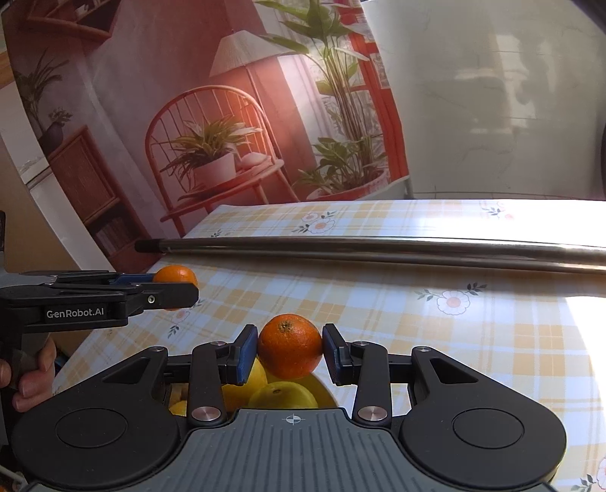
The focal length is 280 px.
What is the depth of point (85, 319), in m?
0.12
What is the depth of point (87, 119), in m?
0.64
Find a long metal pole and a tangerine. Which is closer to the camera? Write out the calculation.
Long metal pole: at (512, 255), depth ≈ 20.4 cm
Tangerine: at (289, 346), depth ≈ 12.9 cm
Depths: 12.9 < 20.4
Closer to the camera: tangerine
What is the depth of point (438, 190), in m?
1.20
